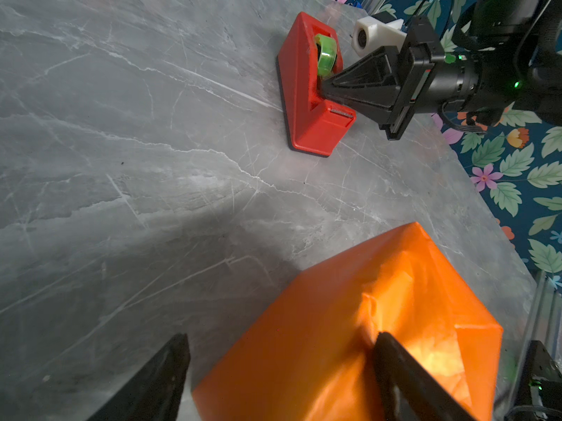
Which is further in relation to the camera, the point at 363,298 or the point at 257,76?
the point at 257,76

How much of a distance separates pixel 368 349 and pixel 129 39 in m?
0.327

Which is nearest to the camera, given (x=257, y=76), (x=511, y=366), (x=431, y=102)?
(x=431, y=102)

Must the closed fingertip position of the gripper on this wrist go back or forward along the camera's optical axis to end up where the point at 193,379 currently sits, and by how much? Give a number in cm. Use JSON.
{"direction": "forward", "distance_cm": 7.4}

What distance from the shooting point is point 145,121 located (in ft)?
0.727

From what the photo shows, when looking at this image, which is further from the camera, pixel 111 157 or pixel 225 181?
pixel 225 181

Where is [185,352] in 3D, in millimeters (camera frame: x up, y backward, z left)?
(-45, -79, 32)

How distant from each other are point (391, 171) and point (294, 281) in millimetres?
266

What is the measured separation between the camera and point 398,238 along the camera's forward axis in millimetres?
128

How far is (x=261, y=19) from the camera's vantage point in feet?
1.216

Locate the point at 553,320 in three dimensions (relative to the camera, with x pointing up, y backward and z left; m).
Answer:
(-0.203, -0.459, -0.540)

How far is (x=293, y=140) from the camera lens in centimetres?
29.0

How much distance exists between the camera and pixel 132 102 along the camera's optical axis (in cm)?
22.2

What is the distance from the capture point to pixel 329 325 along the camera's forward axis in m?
0.097

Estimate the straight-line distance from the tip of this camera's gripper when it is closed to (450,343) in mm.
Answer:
74

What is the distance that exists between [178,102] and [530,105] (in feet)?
1.136

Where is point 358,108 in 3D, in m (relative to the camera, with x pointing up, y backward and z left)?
(0.107, -0.265, -0.087)

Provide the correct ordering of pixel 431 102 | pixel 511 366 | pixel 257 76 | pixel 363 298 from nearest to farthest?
pixel 363 298 → pixel 431 102 → pixel 257 76 → pixel 511 366

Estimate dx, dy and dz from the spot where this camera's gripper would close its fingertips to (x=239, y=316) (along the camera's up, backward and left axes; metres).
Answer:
(-0.032, -0.104, 0.035)

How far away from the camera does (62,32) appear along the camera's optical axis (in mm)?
216

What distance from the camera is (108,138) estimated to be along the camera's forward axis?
0.201 meters

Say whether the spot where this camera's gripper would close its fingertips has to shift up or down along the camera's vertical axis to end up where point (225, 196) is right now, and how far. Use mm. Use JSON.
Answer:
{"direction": "up", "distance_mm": 64}

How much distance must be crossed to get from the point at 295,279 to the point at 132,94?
0.742ft

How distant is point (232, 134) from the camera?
0.262 meters

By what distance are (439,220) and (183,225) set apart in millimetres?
410

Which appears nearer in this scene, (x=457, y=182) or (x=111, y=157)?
(x=111, y=157)

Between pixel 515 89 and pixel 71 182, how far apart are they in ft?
1.337
